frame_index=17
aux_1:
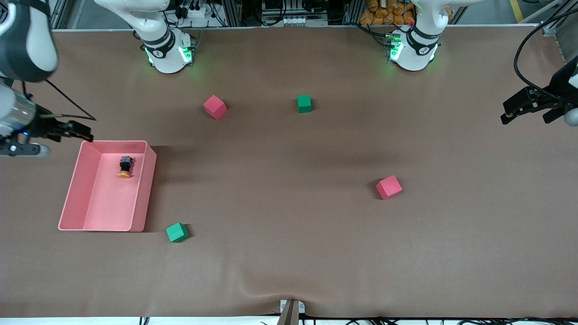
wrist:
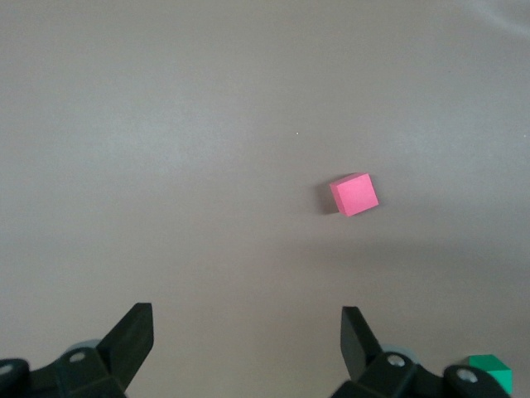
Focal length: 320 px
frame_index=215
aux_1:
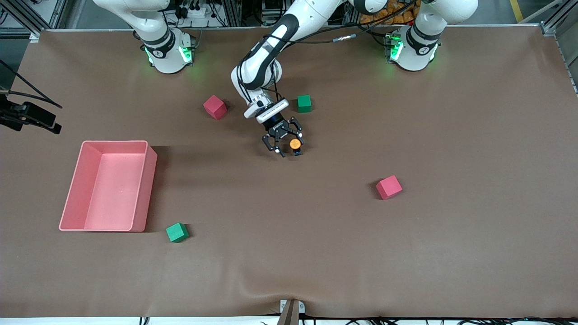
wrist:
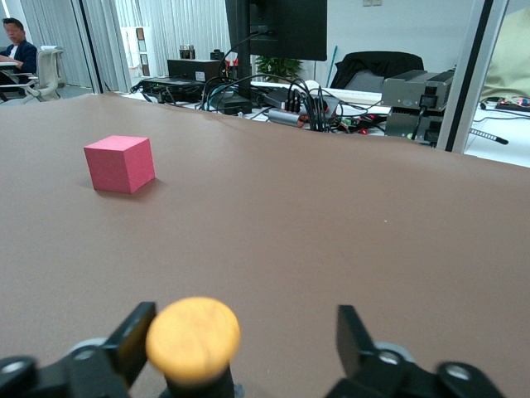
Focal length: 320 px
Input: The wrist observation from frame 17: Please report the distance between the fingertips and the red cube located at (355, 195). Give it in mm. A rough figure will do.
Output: About 432 mm.
